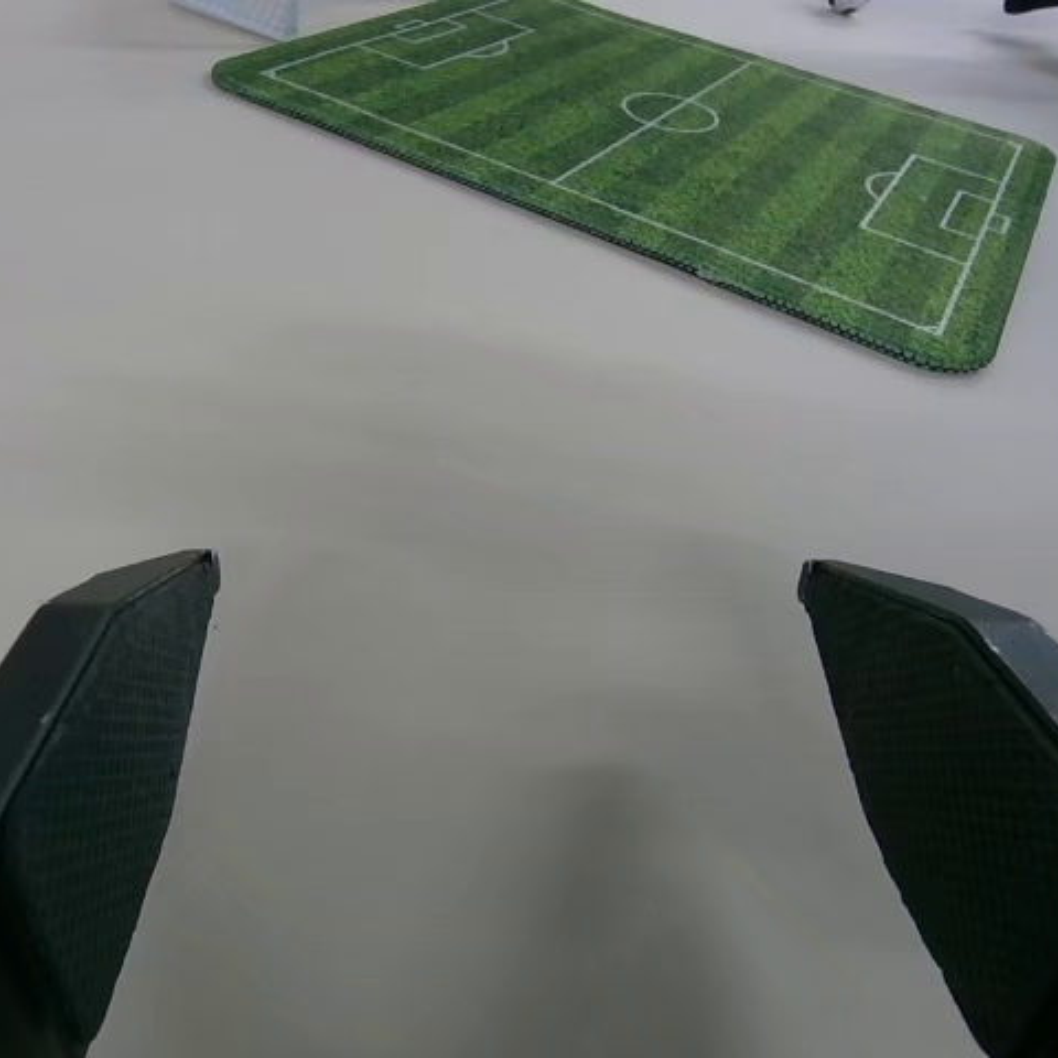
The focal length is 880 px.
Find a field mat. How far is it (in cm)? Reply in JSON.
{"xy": [668, 159], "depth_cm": 26.0}
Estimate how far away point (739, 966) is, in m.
0.096
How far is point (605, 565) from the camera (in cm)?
13.3
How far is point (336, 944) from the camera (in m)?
0.091
